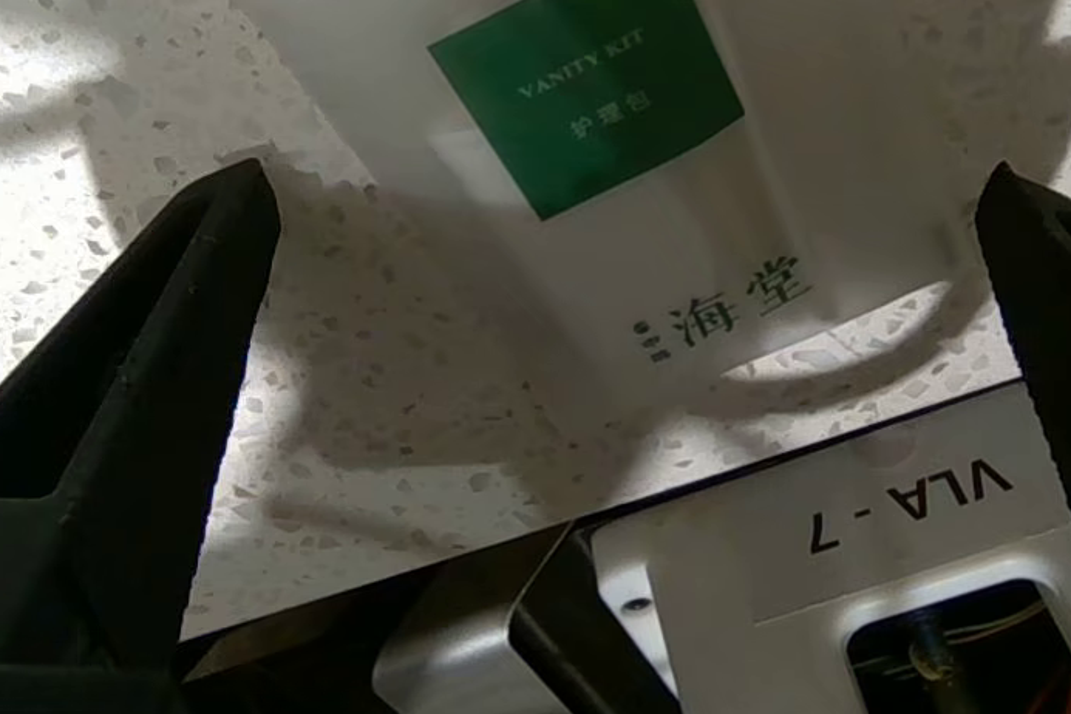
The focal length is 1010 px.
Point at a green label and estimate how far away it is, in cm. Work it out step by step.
Pixel: (584, 71)
Edges: (487, 136), (703, 22)
Apparent span = √((703 - 487)² + (136 - 22)²) = 244 px
Actual span ≈ 3.0 cm
Depth = focal length × actual span / apparent span = 1010 × 3.0 / 244 = 12.4 cm
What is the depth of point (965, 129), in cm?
13.5
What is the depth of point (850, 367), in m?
0.164
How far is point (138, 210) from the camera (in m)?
0.130
